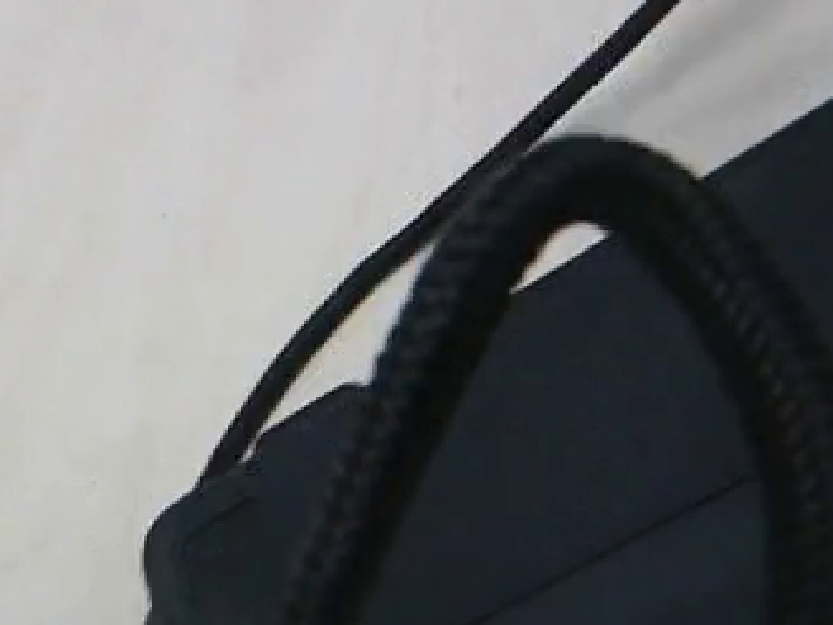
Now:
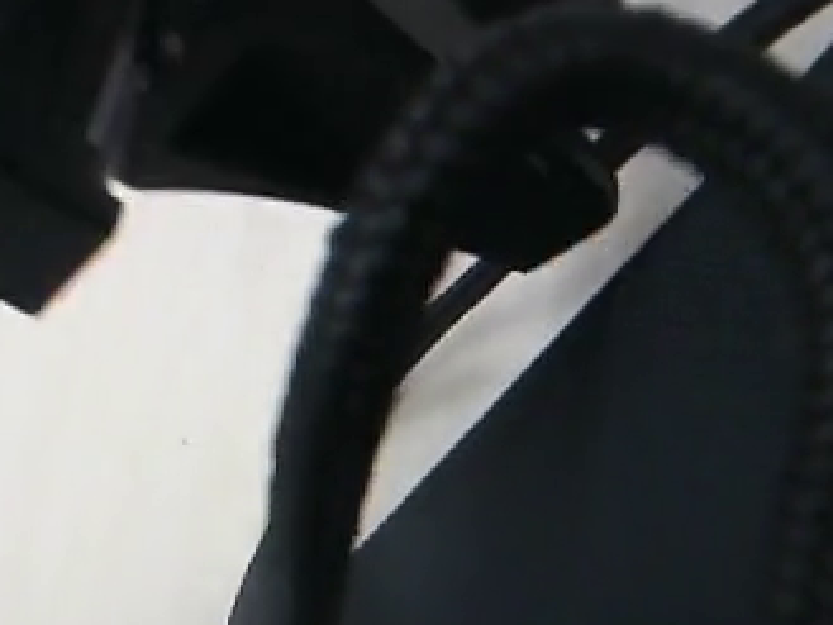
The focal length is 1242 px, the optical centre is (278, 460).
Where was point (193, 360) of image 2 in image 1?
[172, 150]
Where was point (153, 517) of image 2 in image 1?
[113, 284]
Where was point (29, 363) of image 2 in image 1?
out of view
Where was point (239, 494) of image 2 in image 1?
[220, 280]
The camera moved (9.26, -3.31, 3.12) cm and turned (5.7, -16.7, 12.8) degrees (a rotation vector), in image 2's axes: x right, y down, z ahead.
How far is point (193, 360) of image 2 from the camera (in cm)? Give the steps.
Match in image 1: (172, 150)
Lens distortion: small
Without the rotation = (172, 150) rotated by (-5.7, 16.7, -12.8) degrees = (481, 266)
Disparity in x = 481 − 193 = 288 px
Pixels from centre = 481 − 278 = 203 px
Depth = (focal length × move right − pixels from centre × move ahead) ÷ disparity = (1242 × 9.26 − 203 × 3.12) ÷ 288 = (11500.92 − 633.36) ÷ 288 = 10867.56 ÷ 288 = 37.7 cm
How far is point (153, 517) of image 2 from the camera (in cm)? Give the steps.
Match in image 1: (113, 284)
Lens distortion: small
Without the rotation = (113, 284) rotated by (-5.7, 16.7, -12.8) degrees = (454, 409)
Disparity in x = 454 − 153 = 301 px
Pixels from centre = 454 − 278 = 176 px
Depth = (focal length × move right − pixels from centre × move ahead) ÷ disparity = (1242 × 9.26 − 176 × 3.12) ÷ 301 = (11500.92 − 549.12) ÷ 301 = 10951.8 ÷ 301 = 36.4 cm
